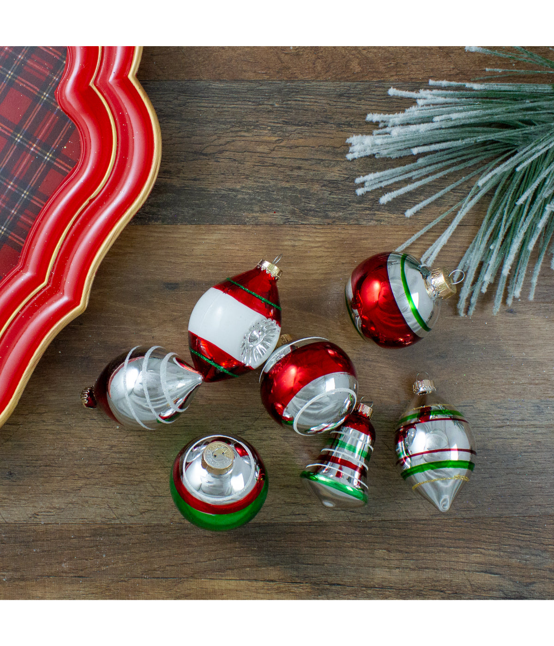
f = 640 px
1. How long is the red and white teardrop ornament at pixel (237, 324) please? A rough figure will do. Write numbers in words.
eighty-eight millimetres
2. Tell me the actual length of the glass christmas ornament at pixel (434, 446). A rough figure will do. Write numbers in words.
eighty-six millimetres
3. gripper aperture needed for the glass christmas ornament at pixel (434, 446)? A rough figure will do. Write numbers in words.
fifty millimetres
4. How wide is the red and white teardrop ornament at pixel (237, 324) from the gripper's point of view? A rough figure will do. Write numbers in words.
fifty-four millimetres
